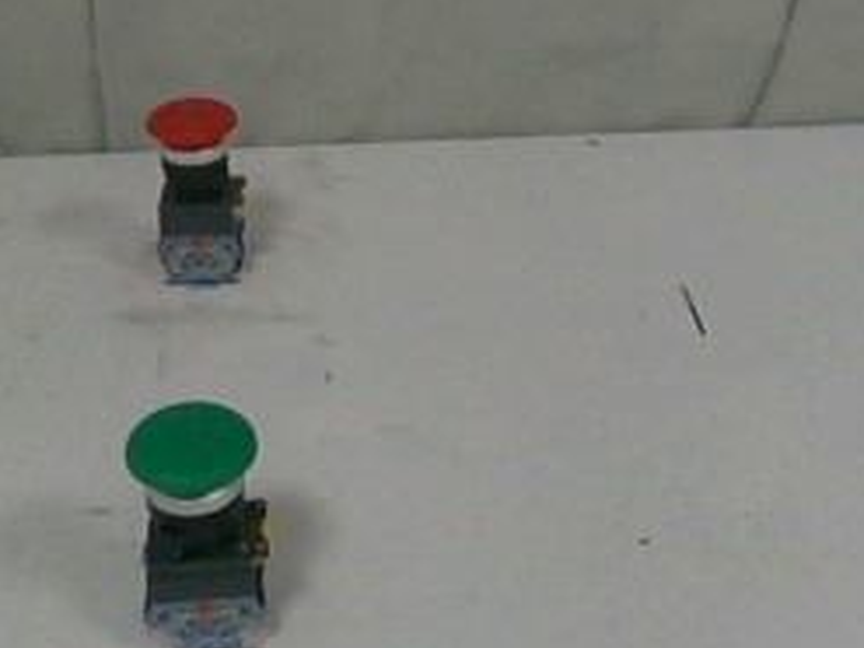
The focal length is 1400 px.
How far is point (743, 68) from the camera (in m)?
0.70
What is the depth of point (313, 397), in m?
0.54
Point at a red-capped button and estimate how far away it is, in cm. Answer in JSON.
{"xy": [190, 127], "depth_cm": 57.9}
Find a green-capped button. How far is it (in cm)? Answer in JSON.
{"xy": [190, 453], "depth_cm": 39.4}
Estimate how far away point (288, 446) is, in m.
0.52
